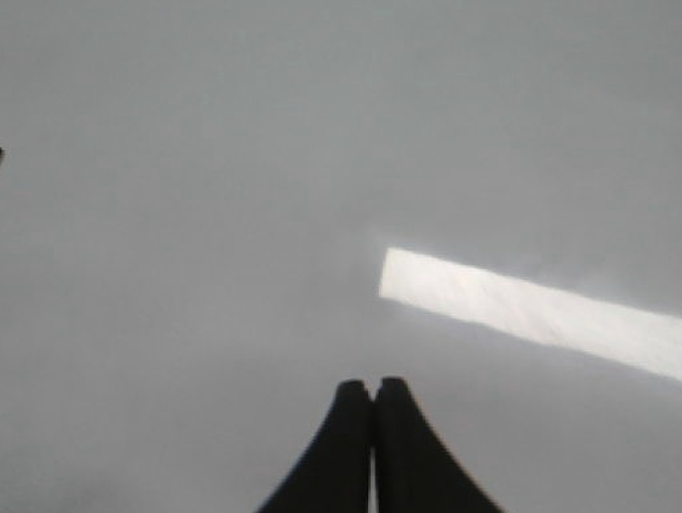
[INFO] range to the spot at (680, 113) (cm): 23
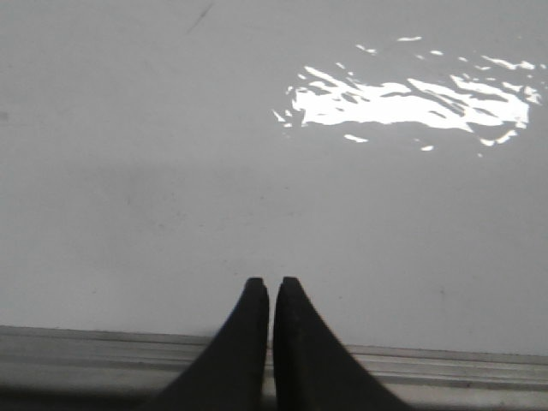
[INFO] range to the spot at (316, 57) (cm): 20
